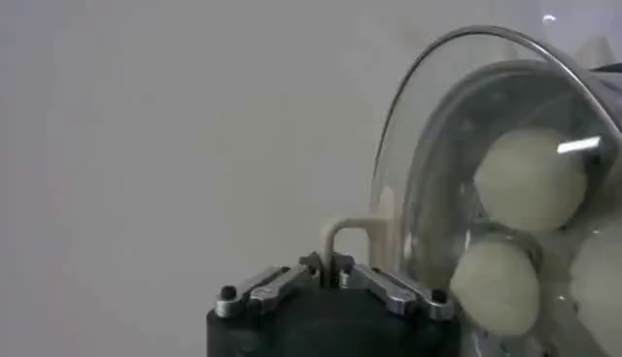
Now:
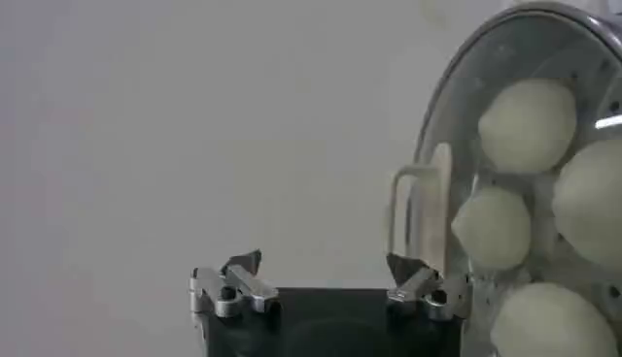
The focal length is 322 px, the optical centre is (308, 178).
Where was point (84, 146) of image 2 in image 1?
[34, 201]
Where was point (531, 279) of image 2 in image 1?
[544, 352]
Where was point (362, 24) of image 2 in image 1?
[335, 49]
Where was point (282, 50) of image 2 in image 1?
[252, 81]
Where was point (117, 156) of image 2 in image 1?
[73, 209]
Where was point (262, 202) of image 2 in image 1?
[240, 248]
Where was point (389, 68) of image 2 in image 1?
[367, 93]
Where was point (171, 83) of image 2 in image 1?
[132, 124]
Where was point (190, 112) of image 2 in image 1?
[155, 153]
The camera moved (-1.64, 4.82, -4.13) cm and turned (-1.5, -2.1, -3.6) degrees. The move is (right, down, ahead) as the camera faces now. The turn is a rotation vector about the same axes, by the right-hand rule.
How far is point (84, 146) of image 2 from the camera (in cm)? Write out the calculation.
Match in image 1: (34, 201)
Lens distortion: small
Without the rotation = (34, 201) rotated by (1.5, 2.1, 3.6) degrees = (53, 176)
Disparity in x = 53 - 84 = -31 px
Pixels from centre = 53 - 308 = -255 px
Depth = (focal length × move right - pixels from centre × move ahead) / disparity = (322 × (-1.64) - (-255) × (-4.13)) / (-31) = (-528.08 - 1053.15) / (-31) = -1581.23 / (-31) = 51.0 cm
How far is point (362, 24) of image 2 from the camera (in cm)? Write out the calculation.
Match in image 1: (335, 49)
Lens distortion: small
Without the rotation = (335, 49) rotated by (1.5, 2.1, 3.6) degrees = (356, 41)
Disparity in y = 41 - 24 = 17 px
Pixels from centre = 41 - 178 = -137 px
Depth = (focal length × move down - pixels from centre × move ahead) / disparity = (322 × 4.82 - (-137) × (-4.13)) / 17 = (1552.04 - 565.81) / 17 = 986.23 / 17 = 58.0 cm
